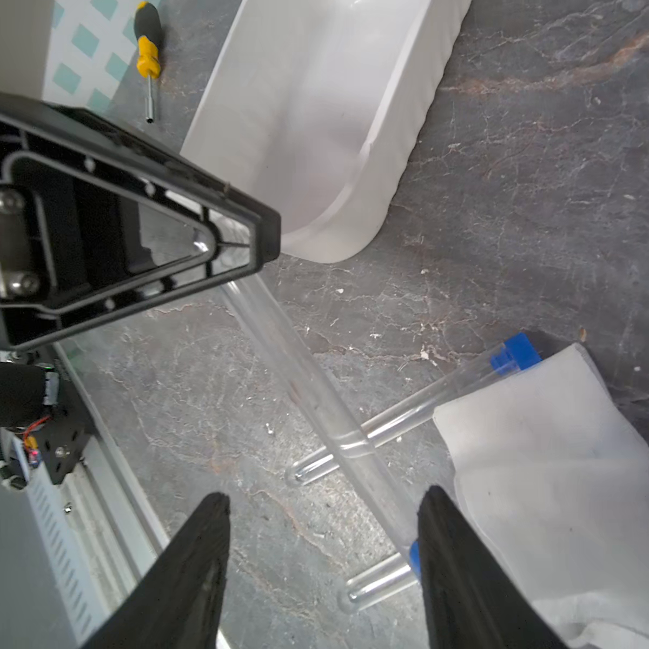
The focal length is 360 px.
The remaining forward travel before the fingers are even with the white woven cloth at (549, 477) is 58 mm.
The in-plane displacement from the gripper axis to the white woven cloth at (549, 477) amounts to 107 mm right and 52 mm down.
